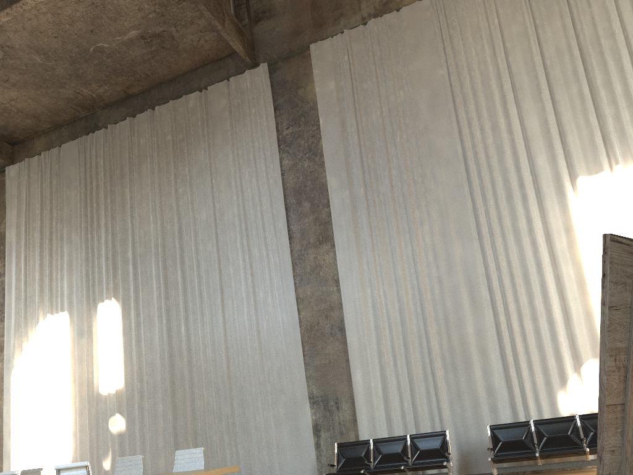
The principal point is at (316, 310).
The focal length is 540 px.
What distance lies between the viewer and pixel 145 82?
41.2 ft

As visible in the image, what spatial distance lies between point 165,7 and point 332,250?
5734 millimetres

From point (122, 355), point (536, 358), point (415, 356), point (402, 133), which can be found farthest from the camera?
point (122, 355)

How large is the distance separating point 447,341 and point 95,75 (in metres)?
9.67

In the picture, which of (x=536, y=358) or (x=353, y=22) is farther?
(x=353, y=22)

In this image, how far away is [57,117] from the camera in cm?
1342

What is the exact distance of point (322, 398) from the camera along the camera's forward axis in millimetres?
9918

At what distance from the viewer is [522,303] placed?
8672 mm

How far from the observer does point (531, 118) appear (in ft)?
29.8

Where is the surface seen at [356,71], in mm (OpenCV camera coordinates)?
(785, -4643, 10534)

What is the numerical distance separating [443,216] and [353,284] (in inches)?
77.5

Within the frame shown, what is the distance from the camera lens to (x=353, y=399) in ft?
31.8

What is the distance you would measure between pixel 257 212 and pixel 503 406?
19.3 ft

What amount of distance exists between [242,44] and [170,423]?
7.84m

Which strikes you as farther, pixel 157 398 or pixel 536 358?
pixel 157 398

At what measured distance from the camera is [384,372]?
9.34 meters

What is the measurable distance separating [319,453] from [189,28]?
29.1 feet

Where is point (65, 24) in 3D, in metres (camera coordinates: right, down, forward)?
(-4.91, -5.60, 10.62)

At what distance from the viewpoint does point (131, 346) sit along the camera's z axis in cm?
1161

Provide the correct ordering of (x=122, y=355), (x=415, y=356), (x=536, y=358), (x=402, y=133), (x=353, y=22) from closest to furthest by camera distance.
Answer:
(x=536, y=358), (x=415, y=356), (x=402, y=133), (x=353, y=22), (x=122, y=355)

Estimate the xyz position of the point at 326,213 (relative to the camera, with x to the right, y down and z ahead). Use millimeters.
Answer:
(185, -1891, 10493)

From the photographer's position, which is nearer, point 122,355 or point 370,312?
point 370,312

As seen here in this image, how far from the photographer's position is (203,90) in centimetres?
1194
